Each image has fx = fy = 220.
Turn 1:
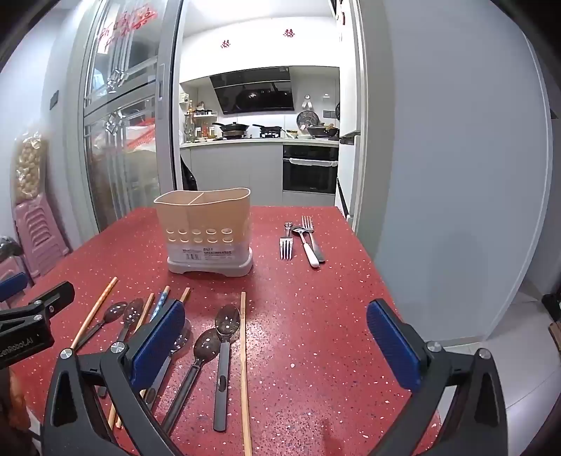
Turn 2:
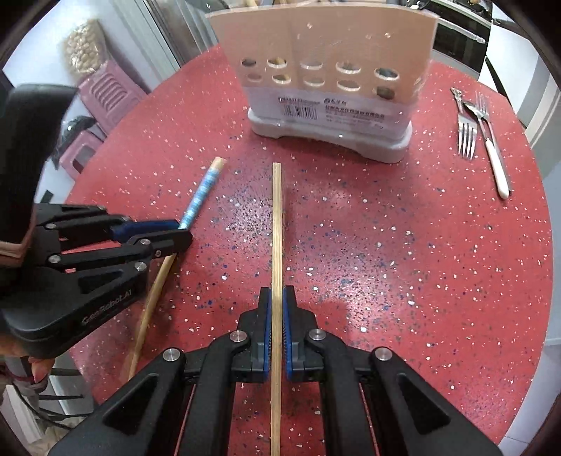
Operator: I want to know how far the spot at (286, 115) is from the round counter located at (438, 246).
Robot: 16.1 cm
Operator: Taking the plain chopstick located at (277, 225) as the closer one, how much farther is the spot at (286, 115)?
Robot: 2.2 cm
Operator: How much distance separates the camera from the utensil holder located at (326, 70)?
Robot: 10.5 cm
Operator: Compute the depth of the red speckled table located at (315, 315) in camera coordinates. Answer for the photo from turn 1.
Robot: 27.8 cm
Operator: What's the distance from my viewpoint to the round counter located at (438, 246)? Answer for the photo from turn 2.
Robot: 12.6 cm
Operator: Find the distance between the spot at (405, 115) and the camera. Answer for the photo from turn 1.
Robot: 40.6 cm
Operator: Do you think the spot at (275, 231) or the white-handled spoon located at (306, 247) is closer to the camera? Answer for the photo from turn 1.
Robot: the white-handled spoon located at (306, 247)
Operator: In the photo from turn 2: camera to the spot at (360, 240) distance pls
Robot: 14.2 cm
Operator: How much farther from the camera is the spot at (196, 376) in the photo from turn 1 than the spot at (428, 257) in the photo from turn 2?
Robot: 6.2 cm
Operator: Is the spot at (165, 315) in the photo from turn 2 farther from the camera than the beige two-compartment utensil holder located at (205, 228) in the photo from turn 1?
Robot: no
